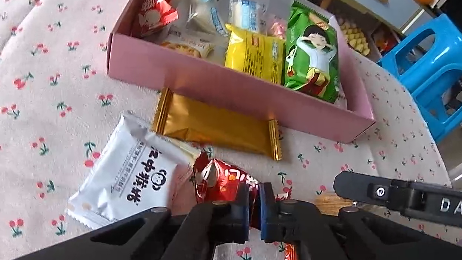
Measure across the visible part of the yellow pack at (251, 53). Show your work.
Actual size ≈ 5.4 cm
Edges: (227, 47), (283, 62)
Apparent size = √((283 − 227)² + (62 − 47)²) = 58 px
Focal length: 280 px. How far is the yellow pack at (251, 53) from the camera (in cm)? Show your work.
Distance = focal length × actual size / apparent size = 280 × 5.4 / 58 = 26.1 cm
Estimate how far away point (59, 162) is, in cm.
14.5
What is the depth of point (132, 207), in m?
0.142
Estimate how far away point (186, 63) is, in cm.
19.0
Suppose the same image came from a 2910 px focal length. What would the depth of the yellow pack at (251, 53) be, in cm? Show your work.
Distance = focal length × actual size / apparent size = 2910 × 5.4 / 58 = 270.9 cm
